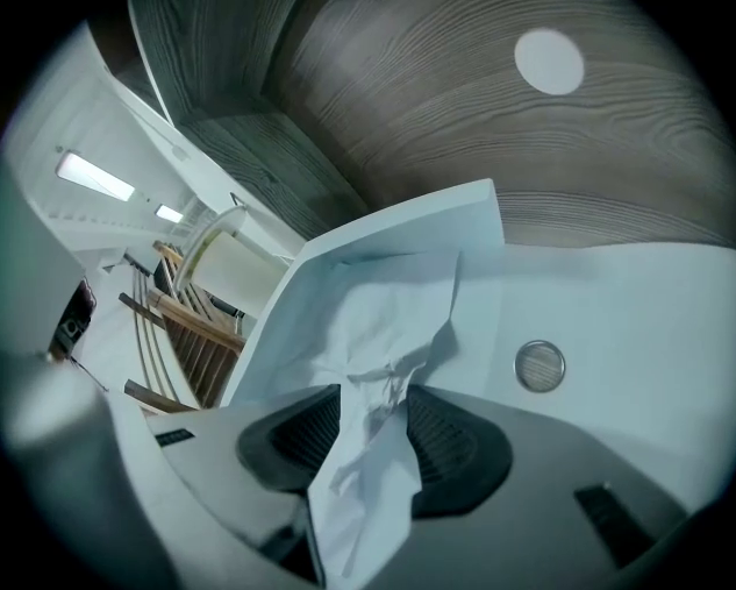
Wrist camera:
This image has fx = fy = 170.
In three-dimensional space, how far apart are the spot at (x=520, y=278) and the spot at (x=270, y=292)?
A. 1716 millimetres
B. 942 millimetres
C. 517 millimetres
B
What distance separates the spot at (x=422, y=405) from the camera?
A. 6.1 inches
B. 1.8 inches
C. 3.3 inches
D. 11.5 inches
C
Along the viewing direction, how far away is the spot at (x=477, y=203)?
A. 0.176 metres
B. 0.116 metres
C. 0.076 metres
C
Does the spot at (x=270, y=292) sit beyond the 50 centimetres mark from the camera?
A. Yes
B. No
A
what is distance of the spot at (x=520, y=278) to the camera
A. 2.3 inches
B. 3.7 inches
B
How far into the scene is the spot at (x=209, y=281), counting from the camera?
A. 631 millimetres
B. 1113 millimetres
A
